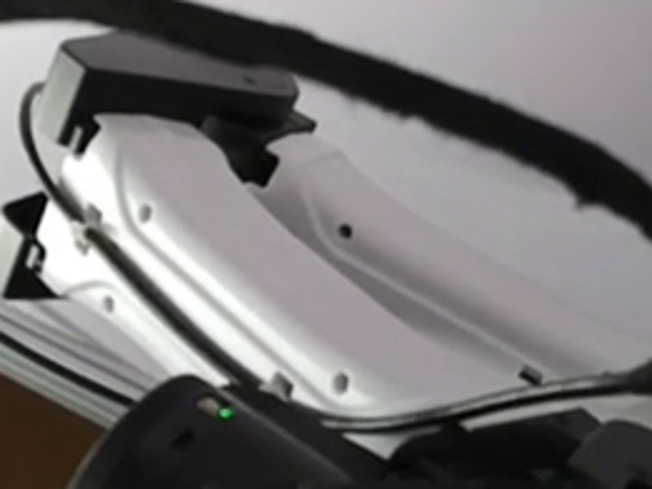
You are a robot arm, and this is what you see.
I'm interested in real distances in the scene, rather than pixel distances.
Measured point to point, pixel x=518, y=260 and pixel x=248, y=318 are 36.2cm apart.
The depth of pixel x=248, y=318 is 36.4cm.
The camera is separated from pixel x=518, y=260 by 70.2cm.
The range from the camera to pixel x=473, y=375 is 35.4cm.
